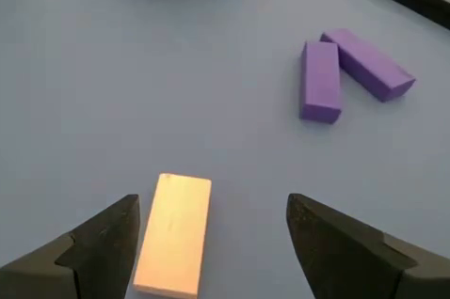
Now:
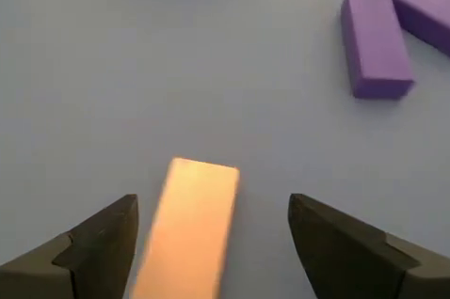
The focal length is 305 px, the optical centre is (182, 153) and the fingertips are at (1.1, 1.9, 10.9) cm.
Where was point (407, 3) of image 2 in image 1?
[348, 53]
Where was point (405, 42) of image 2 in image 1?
[340, 81]
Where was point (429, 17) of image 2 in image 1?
[362, 65]
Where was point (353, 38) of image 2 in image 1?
[304, 75]
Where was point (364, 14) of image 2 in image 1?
[315, 58]
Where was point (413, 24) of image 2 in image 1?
[352, 70]
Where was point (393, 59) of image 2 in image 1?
[329, 92]
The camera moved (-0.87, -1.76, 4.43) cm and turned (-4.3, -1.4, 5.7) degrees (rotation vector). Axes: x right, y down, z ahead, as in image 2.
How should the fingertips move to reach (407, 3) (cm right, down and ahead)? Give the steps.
Match in image 1: (348, 53)
Lens distortion: small
Without the rotation = (348, 53) rotated by (4.3, 1.4, -5.7) degrees = (351, 8)
Disparity in x = 351 - 407 = -56 px
Pixels from centre = 351 - 182 = 169 px
Depth = (focal length × move right - pixels from centre × move ahead) / disparity = (305 × (-0.87) - 169 × 4.43) / (-56) = (-265.35 - 748.67) / (-56) = -1014.02 / (-56) = 18.1 cm
Right of the camera ≈ 13.5 cm
Down from the camera ≈ -9.1 cm
From the fingertips = (right, down, depth) - fingertips = (13.5, -9.1, 18.1) - (1.1, 1.9, 10.9) = (12.4, -11.0, 7.2) cm
Would closing now pinch that exact spot? no
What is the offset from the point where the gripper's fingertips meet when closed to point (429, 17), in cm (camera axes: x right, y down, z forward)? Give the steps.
Match in image 1: (362, 65)
Lens distortion: small
Without the rotation = (362, 65) rotated by (4.3, 1.4, -5.7) degrees = (366, 19)
Disparity in x = 366 - 429 = -63 px
Pixels from centre = 366 - 182 = 184 px
Depth = (focal length × move right - pixels from centre × move ahead) / disparity = (305 × (-0.87) - 184 × 4.43) / (-63) = (-265.35 - 815.12) / (-63) = -1080.47 / (-63) = 17.2 cm
Right of the camera ≈ 14.1 cm
Down from the camera ≈ -7.8 cm
From the fingertips = (right, down, depth) - fingertips = (14.1, -7.8, 17.2) - (1.1, 1.9, 10.9) = (13.0, -9.7, 6.3) cm
Would closing now pinch that exact spot? no
